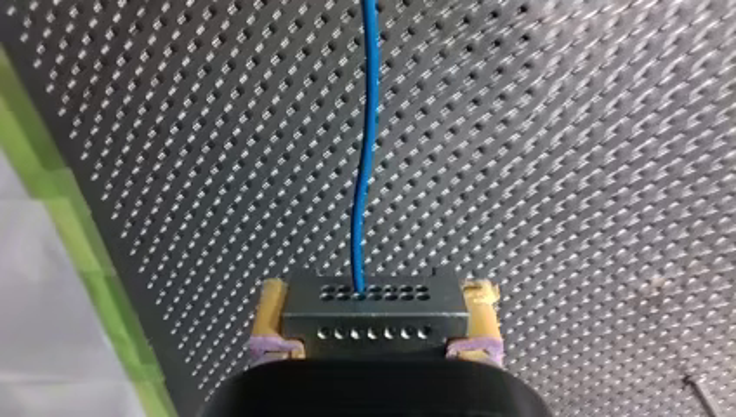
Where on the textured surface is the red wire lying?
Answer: There's no red wire; the one in view is blue.
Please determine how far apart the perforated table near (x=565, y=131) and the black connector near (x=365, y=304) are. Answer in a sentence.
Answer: Taking depth into account, the perforated table near (x=565, y=131) and the black connector near (x=365, y=304) are 34.1 centimetres apart.
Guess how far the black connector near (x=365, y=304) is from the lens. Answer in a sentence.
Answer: The black connector near (x=365, y=304) is at a depth of 11.4 centimetres.
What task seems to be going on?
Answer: Plugging in or handling a wired connector
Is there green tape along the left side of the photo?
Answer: Yes, a strip of green tape runs along the left side.
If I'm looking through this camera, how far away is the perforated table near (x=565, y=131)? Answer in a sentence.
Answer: From where the picture was taken, the perforated table near (x=565, y=131) is about 40.6 centimetres away.
